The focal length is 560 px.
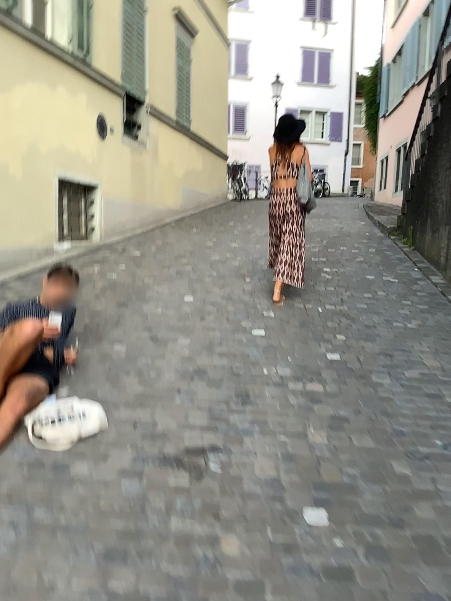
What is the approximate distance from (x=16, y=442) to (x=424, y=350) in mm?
2808

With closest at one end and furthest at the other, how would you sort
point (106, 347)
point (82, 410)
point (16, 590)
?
point (16, 590)
point (82, 410)
point (106, 347)

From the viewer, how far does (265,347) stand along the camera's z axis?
3.99m

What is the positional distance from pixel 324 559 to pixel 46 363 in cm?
162

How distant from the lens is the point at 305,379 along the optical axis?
3478 millimetres

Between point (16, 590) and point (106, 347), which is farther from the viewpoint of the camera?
point (106, 347)

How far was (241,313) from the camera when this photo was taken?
463 cm

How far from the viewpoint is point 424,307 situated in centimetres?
500

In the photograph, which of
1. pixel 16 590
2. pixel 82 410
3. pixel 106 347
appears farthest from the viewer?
pixel 106 347

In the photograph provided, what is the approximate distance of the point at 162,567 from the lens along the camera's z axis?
6.09 feet

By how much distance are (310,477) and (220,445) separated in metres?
0.43

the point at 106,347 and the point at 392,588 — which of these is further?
the point at 106,347

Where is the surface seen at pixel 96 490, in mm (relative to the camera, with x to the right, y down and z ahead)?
(-505, 742, 2211)

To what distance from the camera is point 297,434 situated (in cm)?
276

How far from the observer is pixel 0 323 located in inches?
119

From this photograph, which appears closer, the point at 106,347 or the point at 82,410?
the point at 82,410

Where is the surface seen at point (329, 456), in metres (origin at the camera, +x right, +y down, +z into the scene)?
(0.48, 0.71, 2.60)

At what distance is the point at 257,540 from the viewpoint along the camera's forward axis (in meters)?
2.02

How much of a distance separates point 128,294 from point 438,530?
3.25 metres

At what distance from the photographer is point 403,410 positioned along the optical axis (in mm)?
3106

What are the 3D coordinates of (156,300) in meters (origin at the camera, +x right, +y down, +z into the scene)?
(-0.58, 0.00, 4.74)

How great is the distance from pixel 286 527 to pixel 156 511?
0.49 m

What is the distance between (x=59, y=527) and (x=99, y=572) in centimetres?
29
